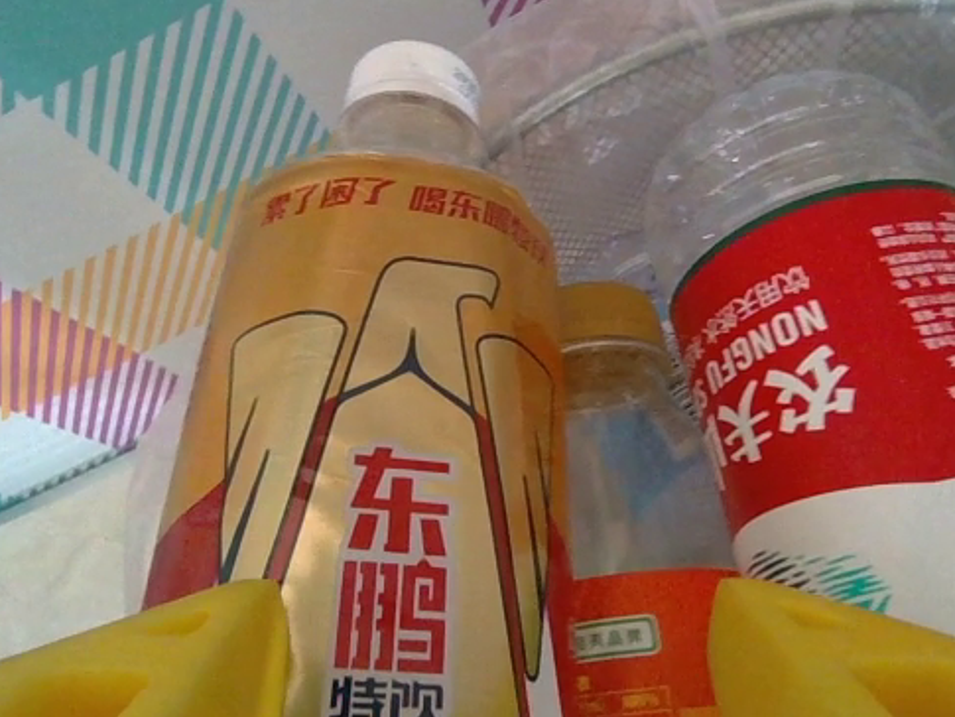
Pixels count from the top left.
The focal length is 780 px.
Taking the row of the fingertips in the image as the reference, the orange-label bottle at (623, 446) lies above it.
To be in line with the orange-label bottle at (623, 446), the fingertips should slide 2.6 cm right.
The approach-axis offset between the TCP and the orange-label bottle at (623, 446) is 6.3 cm.
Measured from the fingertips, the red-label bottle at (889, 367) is 7.3 cm away.
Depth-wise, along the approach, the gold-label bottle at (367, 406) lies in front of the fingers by 2.5 cm.
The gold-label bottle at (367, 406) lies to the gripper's left.
